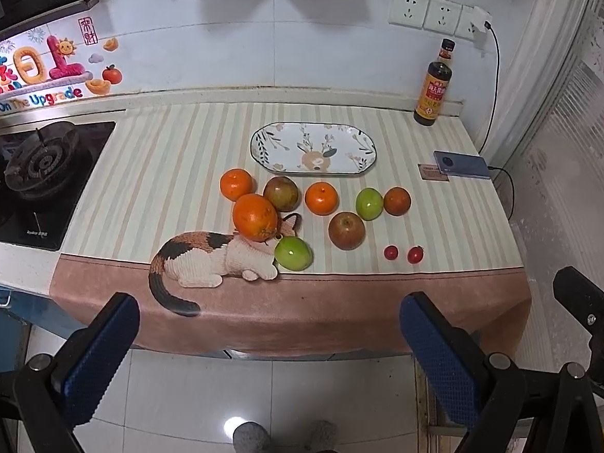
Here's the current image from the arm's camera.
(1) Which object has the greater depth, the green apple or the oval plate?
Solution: The oval plate.
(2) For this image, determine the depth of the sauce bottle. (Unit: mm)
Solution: Approx. 670 millimetres.
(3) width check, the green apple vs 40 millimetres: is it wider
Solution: Yes.
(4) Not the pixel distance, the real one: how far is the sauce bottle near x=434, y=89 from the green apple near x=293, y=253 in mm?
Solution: Approx. 540 millimetres.
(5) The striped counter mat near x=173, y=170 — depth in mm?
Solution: Approx. 673 millimetres.
